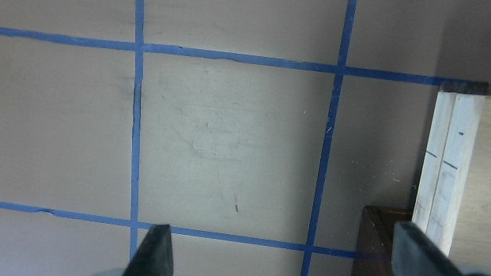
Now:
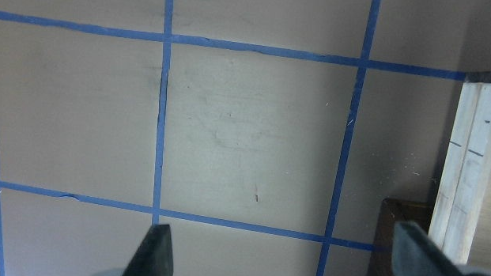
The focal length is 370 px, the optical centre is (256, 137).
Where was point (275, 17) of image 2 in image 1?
[249, 25]
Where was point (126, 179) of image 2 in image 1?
[101, 193]
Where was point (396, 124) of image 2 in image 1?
[375, 131]
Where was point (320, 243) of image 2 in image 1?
[302, 252]
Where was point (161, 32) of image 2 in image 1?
[133, 41]
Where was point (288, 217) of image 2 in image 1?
[268, 226]
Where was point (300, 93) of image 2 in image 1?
[277, 101]
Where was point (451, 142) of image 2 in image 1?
[428, 152]
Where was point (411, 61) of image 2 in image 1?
[388, 67]
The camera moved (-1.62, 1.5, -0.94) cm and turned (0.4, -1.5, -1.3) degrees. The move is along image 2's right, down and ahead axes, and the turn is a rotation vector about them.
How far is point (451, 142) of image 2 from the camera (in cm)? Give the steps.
Match in image 1: (428, 152)
Lens distortion: small
Corrected for the turn = (428, 152) rotated by (-0.4, 1.5, 1.3) degrees = (440, 159)
Shift in y = 159 - 142 = 17 px
Pixels from centre = 159 - 137 = 22 px
Depth = (focal length × move down - pixels from centre × move ahead) / shift = (370 × 1.5 - 22 × (-0.94)) / 17 = (555 - (-20.68)) / 17 = 575.68 / 17 = 33.9 cm
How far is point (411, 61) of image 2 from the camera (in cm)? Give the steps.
Match in image 1: (388, 67)
Lens distortion: small
Corrected for the turn = (388, 67) rotated by (-0.4, 1.5, 1.3) degrees = (400, 72)
Shift in x = 400 - 411 = -11 px
Pixels from centre = 400 - 256 = 144 px
Depth = (focal length × move right - pixels from centre × move ahead) / shift = (370 × (-1.62) - 144 × (-0.94)) / (-11) = (-599.4 - (-135.36)) / (-11) = -464.04 / (-11) = 42.2 cm
